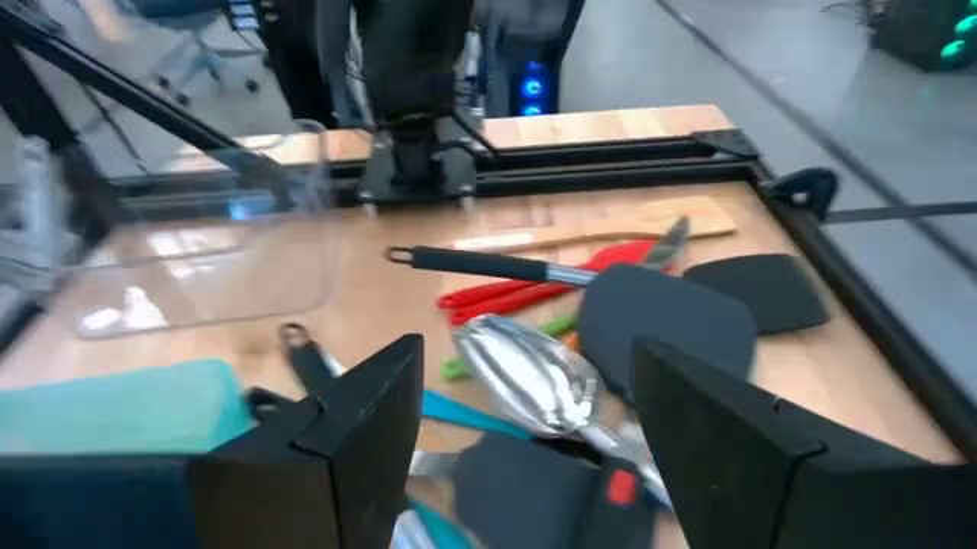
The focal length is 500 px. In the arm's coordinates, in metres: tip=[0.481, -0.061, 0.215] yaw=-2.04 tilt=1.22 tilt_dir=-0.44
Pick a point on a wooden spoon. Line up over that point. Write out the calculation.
Wooden spoon: pixel (594, 237)
Going straight down, the gripper lands: below the picture
Gap right in the picture ≈ 0.080 m
Gap up in the picture ≈ 0.326 m
Picture right, in the arm's axes = (cos(yaw), sin(yaw)) = (cos(-2.04), sin(-2.04)) = (-0.452, -0.892)
Picture up, in the arm's axes = (-sin(yaw), cos(yaw)) = (0.892, -0.452)
Move = gap right × picture right + gap up × picture up = 0.080 × (-0.452, -0.892) + 0.326 × (0.892, -0.452) = (0.255, -0.219) m
Target = tip + move = (0.481, -0.061) + (0.255, -0.219) = (0.736, -0.280) m
Distance to move = √(0.255² + (-0.219)²) = 0.336 m
Lined up already (within 0.02 m)? 0.336 ≥ 0.02, so no
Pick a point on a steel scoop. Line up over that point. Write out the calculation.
Steel scoop: pixel (525, 374)
Going straight down, the gripper lands: below the picture
Gap right in the picture ≈ 0.003 m
Gap up in the picture ≈ 0.140 m
Picture right, in the arm's axes = (cos(yaw), sin(yaw)) = (cos(-2.04), sin(-2.04)) = (-0.452, -0.892)
Picture up, in the arm's axes = (-sin(yaw), cos(yaw)) = (0.892, -0.452)
Move = gap right × picture right + gap up × picture up = 0.003 × (-0.452, -0.892) + 0.140 × (0.892, -0.452) = (0.124, -0.066) m
Target = tip + move = (0.481, -0.061) + (0.124, -0.066) = (0.605, -0.127) m
Distance to move = √(0.124² + (-0.066)²) = 0.140 m
Lined up already (within 0.02 m)? 0.140 ≥ 0.02, so no
